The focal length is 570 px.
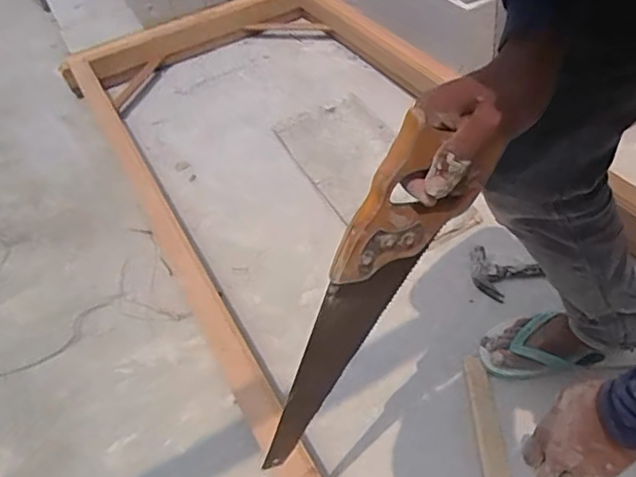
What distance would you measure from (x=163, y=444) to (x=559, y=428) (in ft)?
2.149

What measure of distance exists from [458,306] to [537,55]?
644mm

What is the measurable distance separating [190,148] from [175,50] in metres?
0.409

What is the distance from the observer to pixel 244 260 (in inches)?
45.66

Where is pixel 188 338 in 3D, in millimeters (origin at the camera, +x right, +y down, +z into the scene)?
(-231, 183, 1063)

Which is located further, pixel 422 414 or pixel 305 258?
pixel 305 258

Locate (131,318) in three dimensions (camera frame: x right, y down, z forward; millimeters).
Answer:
(-350, 154, 1126)

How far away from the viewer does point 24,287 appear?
48.68 inches

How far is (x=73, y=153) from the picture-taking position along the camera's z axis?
4.929 feet

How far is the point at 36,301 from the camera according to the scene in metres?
1.202

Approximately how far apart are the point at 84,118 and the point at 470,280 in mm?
1115

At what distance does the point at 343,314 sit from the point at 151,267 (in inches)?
30.97

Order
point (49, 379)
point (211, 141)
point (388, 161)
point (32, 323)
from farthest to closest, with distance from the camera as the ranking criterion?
point (211, 141) → point (32, 323) → point (49, 379) → point (388, 161)

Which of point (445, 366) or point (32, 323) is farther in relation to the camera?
point (32, 323)

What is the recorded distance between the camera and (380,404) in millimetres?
897

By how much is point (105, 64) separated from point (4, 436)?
3.373 feet

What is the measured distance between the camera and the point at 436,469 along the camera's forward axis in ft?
2.694

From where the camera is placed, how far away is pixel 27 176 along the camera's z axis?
1.460 m

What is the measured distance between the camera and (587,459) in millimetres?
500

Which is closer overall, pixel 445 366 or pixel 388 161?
pixel 388 161

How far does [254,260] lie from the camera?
1.161 meters

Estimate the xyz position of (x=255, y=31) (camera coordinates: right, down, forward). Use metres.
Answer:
(-0.183, -0.630, 1.779)

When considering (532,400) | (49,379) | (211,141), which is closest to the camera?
(532,400)
